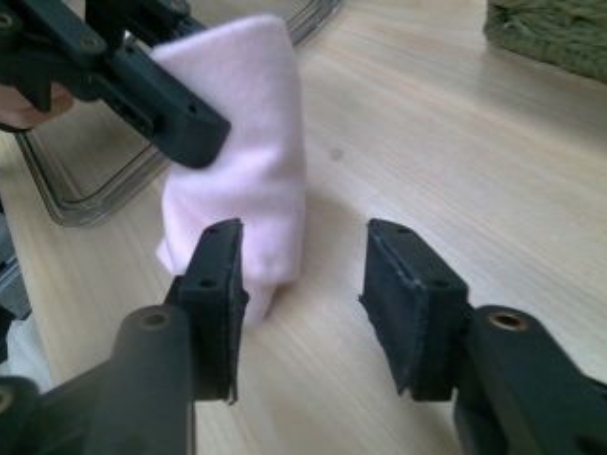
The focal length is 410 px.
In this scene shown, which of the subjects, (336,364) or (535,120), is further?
(535,120)

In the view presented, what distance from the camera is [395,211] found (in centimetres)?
15.2

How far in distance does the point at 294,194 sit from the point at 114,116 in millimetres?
167

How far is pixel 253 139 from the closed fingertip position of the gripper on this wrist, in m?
0.037

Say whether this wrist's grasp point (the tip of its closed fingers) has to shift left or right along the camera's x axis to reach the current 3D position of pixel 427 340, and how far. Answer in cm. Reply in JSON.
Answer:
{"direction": "right", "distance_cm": 2.2}

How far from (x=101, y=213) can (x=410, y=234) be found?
164 millimetres

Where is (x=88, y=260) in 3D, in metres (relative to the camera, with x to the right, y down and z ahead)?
(-0.104, 0.016, 0.190)

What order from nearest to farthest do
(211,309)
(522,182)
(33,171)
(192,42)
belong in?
(211,309), (192,42), (522,182), (33,171)

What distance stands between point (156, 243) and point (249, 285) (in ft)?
0.216

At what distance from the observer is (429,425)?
11.6cm

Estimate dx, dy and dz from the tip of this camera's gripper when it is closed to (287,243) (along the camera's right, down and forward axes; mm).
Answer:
(-5, -1, 23)

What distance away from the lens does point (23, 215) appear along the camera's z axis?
0.740 feet

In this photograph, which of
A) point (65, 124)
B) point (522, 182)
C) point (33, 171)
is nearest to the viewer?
point (522, 182)

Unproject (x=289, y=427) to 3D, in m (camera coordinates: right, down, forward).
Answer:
(-0.005, 0.061, 0.126)

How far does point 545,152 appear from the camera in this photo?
14.5cm

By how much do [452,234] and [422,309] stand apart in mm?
76

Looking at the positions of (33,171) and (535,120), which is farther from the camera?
(33,171)

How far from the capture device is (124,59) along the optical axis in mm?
113

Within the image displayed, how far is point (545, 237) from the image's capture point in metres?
0.131

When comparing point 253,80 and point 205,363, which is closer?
point 205,363

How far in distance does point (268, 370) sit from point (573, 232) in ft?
0.339

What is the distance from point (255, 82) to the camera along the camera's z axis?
0.118m

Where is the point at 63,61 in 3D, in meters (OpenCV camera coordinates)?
(-0.069, -0.048, 0.113)

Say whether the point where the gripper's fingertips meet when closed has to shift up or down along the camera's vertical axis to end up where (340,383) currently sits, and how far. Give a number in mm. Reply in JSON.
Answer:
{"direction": "down", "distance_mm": 42}

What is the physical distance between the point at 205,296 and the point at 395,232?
0.043m

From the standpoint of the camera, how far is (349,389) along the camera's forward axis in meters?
0.127

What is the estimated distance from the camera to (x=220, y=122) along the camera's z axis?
0.119 m
